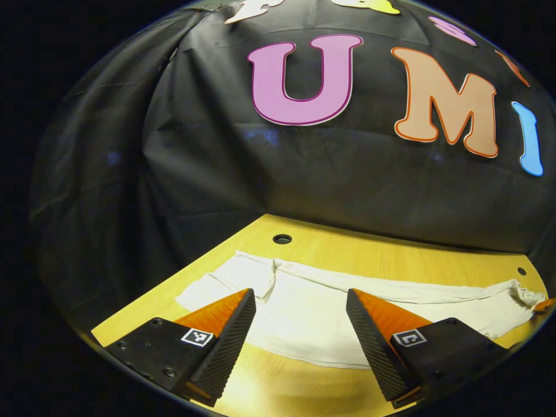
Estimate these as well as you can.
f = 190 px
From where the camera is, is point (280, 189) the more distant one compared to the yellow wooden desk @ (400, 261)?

Yes.

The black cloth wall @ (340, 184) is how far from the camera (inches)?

Its depth is about 18.1 in.

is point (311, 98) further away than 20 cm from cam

Yes.

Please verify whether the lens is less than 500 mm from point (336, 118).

Yes.

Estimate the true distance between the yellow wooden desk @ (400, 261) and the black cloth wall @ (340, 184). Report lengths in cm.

Somewhere around 27.4 cm.

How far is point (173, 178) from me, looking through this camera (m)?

Looks like 0.592 m.

